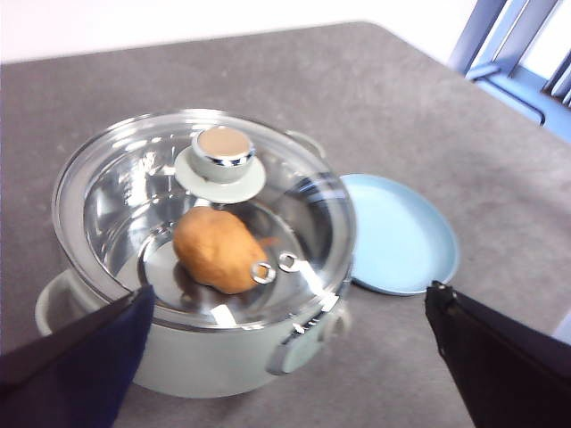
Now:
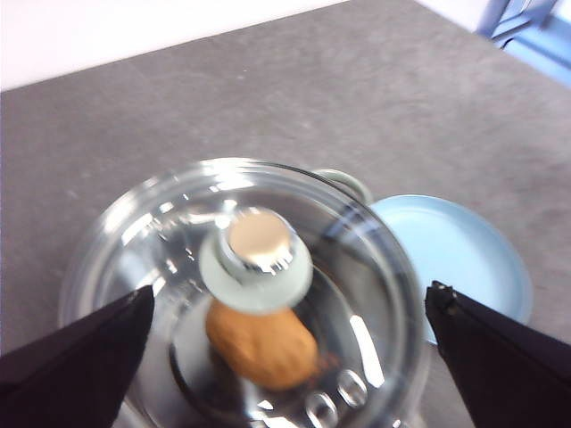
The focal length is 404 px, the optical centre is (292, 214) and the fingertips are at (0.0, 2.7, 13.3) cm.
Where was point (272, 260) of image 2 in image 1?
[233, 158]
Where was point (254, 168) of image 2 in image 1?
[228, 121]
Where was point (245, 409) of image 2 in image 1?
[201, 311]
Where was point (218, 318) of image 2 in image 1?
[185, 229]
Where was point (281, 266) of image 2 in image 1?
[239, 161]
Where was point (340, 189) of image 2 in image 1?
[297, 141]
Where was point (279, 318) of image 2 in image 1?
[237, 231]
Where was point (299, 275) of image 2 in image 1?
[254, 180]
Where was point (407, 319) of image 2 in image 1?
[344, 235]
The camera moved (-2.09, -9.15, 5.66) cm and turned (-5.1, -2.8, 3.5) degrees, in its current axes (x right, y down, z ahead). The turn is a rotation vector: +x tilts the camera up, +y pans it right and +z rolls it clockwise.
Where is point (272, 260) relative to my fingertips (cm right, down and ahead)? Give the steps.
Match in image 1: (233, 158)
Lens distortion: small
With the camera's turn undone = (233, 158) rotated by (5.1, 2.8, -3.5) degrees = (248, 124)
Parallax in y = 124 - 260 = -136 px
Pixels from centre = 124 - 214 = -90 px
Depth = (focal length · move down - pixels from centre · move ahead) / parallax = (404 · (-9.15) - (-90) · 5.66) / (-136) = (-3696.6 - (-509.4)) / (-136) = -3187.2 / (-136) = 23.4 cm
Right of the camera = (x - centre x) · depth / focal length = (272 - 292) · 23.4 / 404 = -1.2 cm
Down from the camera = (y - centre y) · depth / focal length = (260 - 214) · 23.4 / 404 = 2.7 cm
Offset = (right, down, depth) - fingertips = (-1.2, 2.7, 23.4) - (0.0, 2.7, 13.3) = (-1.2, 0.0, 10.1) cm
Is that point where the fingertips would close? no
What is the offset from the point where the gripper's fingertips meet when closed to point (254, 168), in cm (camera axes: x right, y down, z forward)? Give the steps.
Match in image 1: (228, 121)
Lens distortion: small
With the camera's turn undone = (228, 121) rotated by (5.1, 2.8, -3.5) degrees = (240, 87)
Parallax in y = 87 - 168 = -81 px
Pixels from centre = 87 - 214 = -127 px
Depth = (focal length · move down - pixels from centre · move ahead) / parallax = (404 · (-9.15) - (-127) · 5.66) / (-81) = (-3696.6 - (-718.82)) / (-81) = -2977.78 / (-81) = 36.8 cm
Right of the camera = (x - centre x) · depth / focal length = (254 - 292) · 36.8 / 404 = -3.5 cm
Down from the camera = (y - centre y) · depth / focal length = (168 - 214) · 36.8 / 404 = -4.2 cm
Offset = (right, down, depth) - fingertips = (-3.5, -4.2, 36.8) - (0.0, 2.7, 13.3) = (-3.5, -6.9, 23.5) cm
Is that point where the fingertips would close? no
